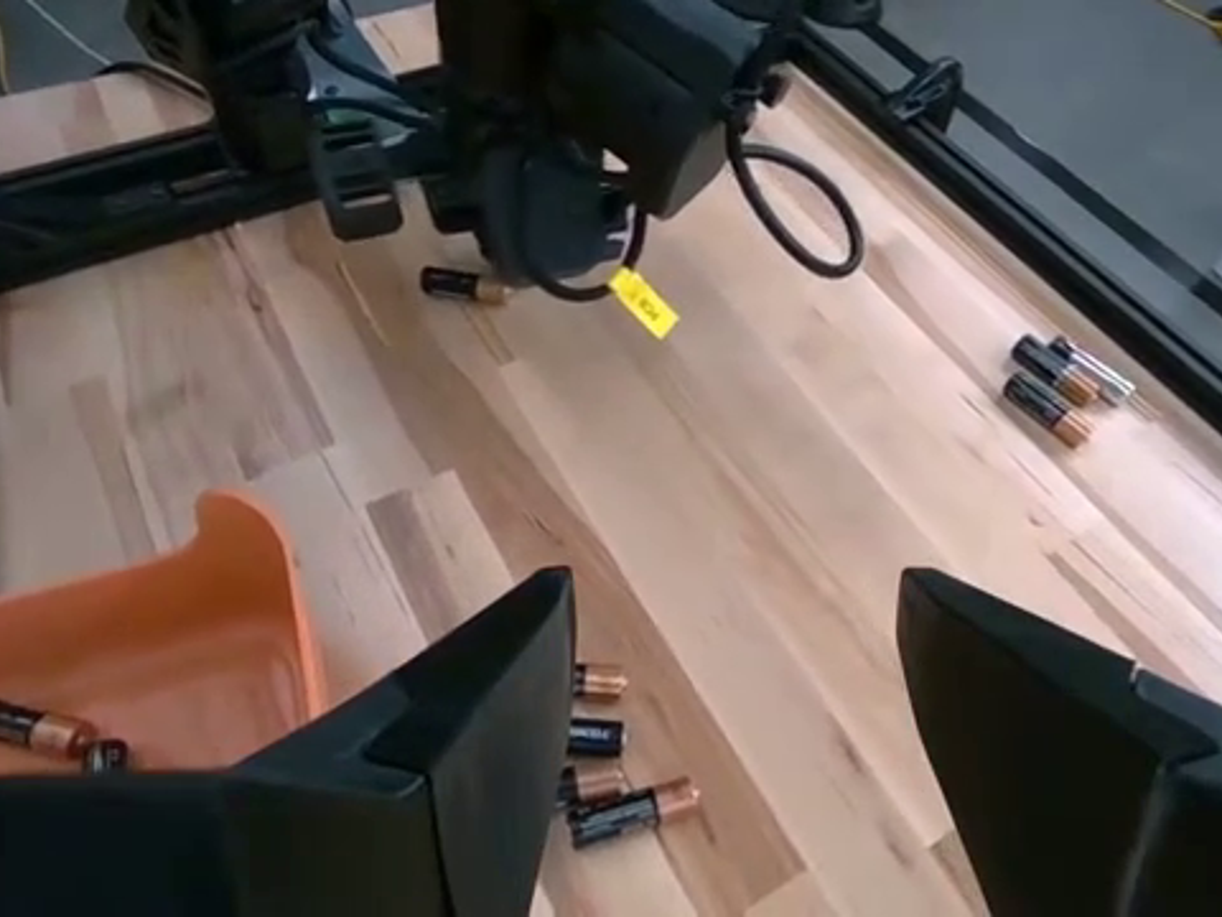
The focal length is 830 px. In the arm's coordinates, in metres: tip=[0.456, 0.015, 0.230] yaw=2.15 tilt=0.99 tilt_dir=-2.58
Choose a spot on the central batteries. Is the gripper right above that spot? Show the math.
Central batteries: pixel (607, 770)
Spot straight below the gripper: (679, 889)
Offset right in the picture ≈ -0.028 m
Offset up in the picture ≈ 0.041 m
Picture right, in the arm's axes = (cos(yaw), sin(yaw)) = (cos(2.15), sin(2.15)) = (-0.547, 0.837)
Picture up, in the arm's axes = (-sin(yaw), cos(yaw)) = (-0.837, -0.547)
Move = offset right * picture right + offset up * picture up = -0.028 * (-0.547, 0.837) + 0.041 * (-0.837, -0.547) = (-0.019, -0.046) m
Goal = tip + move = (0.456, 0.015) + (-0.019, -0.046) = (0.437, -0.031) m
Distance to move = sqrt((-0.019)^2 + (-0.046)^2) = 0.050 m
Lined up (within 0.02 m)? 0.050 >= 0.02, so no
